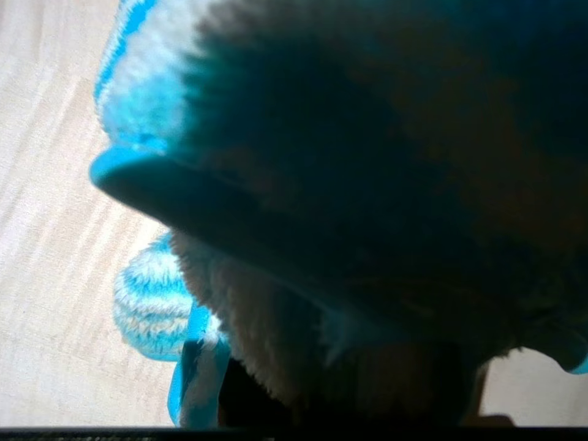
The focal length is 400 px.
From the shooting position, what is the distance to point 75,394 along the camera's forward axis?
204 millimetres

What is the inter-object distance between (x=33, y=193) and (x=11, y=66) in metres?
0.073

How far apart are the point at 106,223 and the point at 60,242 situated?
2.8cm

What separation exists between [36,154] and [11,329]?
0.096 meters

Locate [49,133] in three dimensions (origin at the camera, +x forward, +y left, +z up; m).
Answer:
(0.213, 0.134, 0.048)

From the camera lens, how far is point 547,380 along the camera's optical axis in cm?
19.2

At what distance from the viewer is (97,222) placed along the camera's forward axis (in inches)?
8.20

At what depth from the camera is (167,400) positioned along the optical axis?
20.1 centimetres

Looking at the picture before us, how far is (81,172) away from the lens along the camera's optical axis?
0.210m

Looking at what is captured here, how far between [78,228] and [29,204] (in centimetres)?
3.1

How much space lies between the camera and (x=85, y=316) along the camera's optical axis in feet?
0.675

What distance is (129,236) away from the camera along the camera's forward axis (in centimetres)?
20.7

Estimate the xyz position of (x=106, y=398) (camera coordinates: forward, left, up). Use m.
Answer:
(0.203, 0.099, -0.093)

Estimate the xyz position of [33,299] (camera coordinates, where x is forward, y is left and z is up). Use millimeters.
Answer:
(208, 140, -42)

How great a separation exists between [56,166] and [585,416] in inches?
11.71

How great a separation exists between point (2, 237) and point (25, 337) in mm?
55

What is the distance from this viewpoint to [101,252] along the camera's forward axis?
0.207m

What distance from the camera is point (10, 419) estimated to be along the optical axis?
20.4 centimetres
